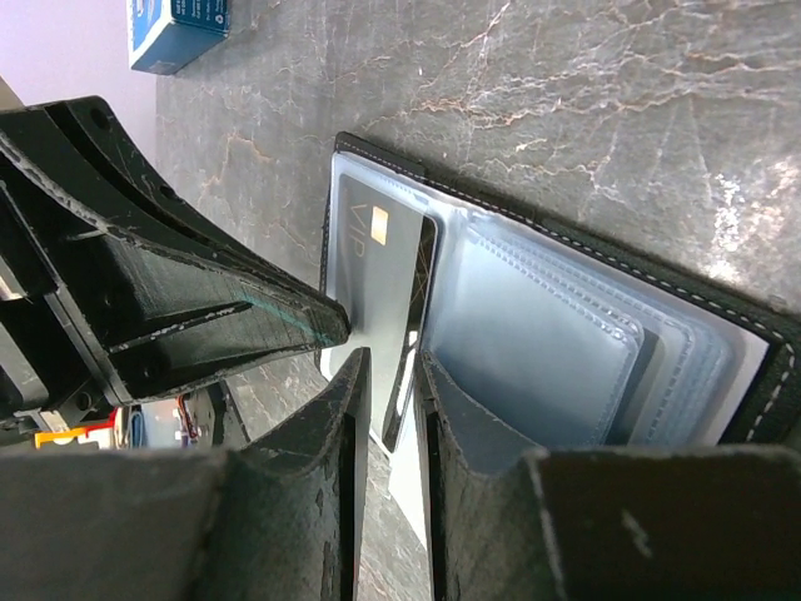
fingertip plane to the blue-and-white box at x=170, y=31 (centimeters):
24.4
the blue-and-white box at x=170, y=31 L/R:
left
